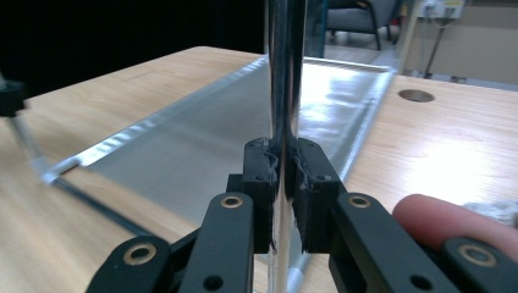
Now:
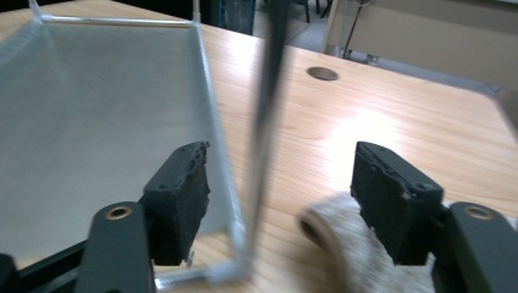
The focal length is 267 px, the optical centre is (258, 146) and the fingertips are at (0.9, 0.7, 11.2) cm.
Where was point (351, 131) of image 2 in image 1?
[457, 149]
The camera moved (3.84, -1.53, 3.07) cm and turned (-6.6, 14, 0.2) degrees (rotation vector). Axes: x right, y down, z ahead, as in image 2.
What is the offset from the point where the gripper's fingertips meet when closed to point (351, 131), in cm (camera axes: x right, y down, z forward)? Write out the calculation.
Same point in image 1: (457, 149)
Lens distortion: small, but the point shifts too little to triangulate reliably
Estimated depth ≈ 29.6 cm
Right of the camera = (x − centre x) × depth / focal length = (351 − 258) × 29.6 / 267 = 10.3 cm
Down from the camera = (y − centre y) × depth / focal length = (131 − 146) × 29.6 / 267 = -1.7 cm
Offset = (right, down, depth) − fingertips = (10.3, -1.7, 29.6) − (0.9, 0.7, 11.2) = (9.4, -2.4, 18.4) cm
Between the fingers? no
